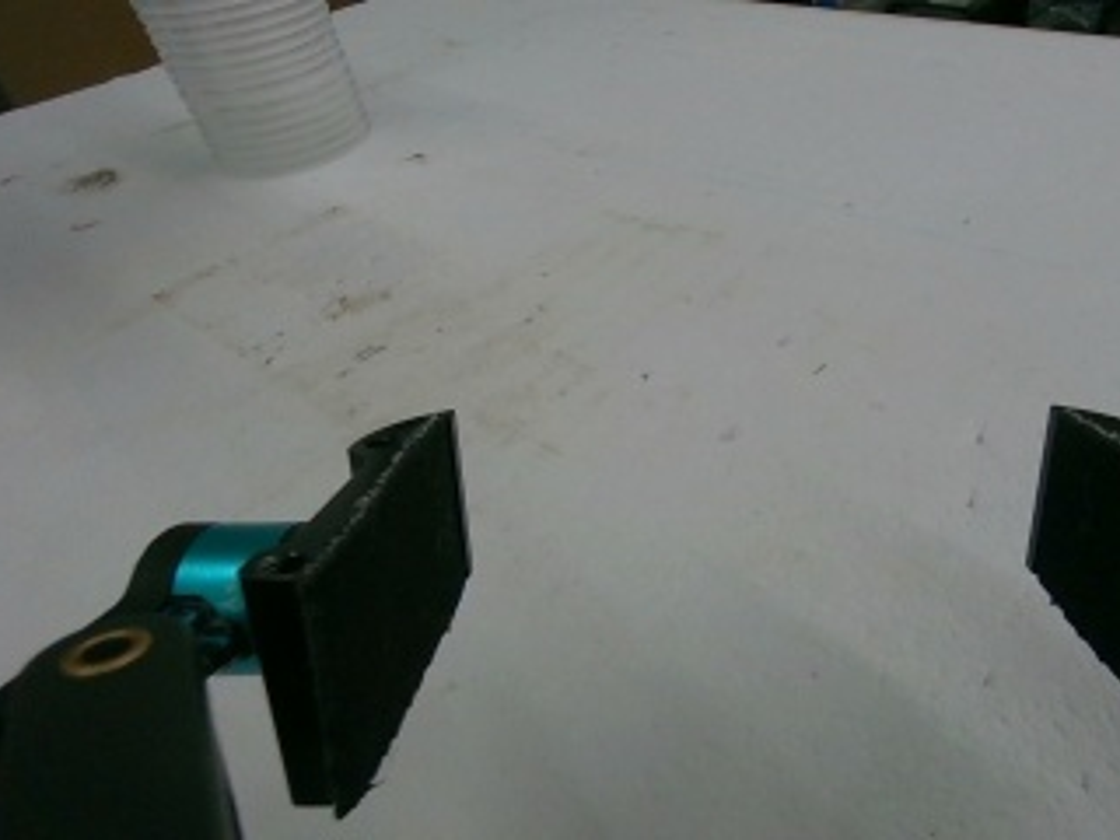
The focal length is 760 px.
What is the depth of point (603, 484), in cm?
17.1
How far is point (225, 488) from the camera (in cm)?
18.2
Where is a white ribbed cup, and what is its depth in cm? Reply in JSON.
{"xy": [257, 78], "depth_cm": 30.4}
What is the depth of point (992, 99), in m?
0.31
